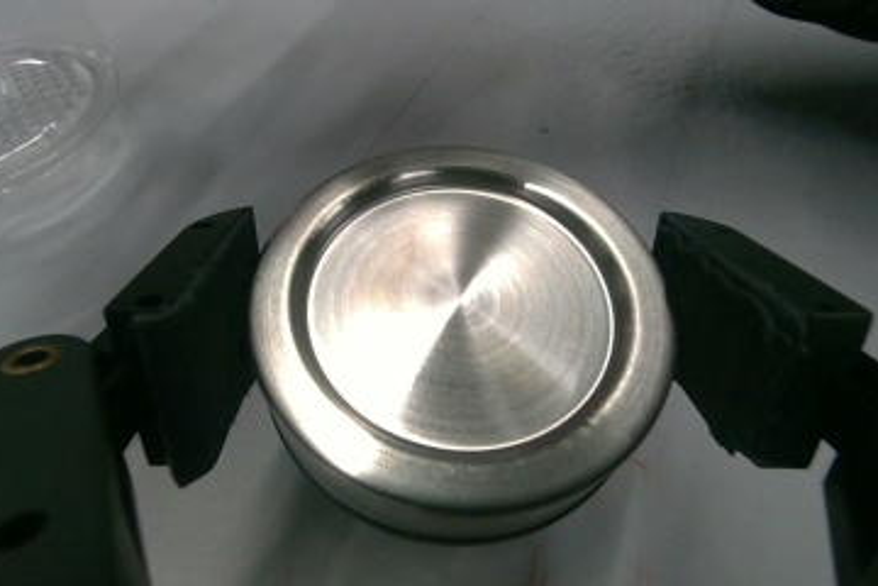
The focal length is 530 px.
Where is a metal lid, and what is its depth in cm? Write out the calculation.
Location: (462, 335)
Edge pixels: (314, 193), (600, 480)
Size in pixels = √((600 - 314)² + (480 - 193)²) = 405 px
Real size ≈ 6.6 cm
Depth = focal length · real size / size in pixels = 530 · 6.6 / 405 = 8.6 cm
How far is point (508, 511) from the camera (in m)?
0.072
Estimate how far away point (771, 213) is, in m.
0.170
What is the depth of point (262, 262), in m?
0.090
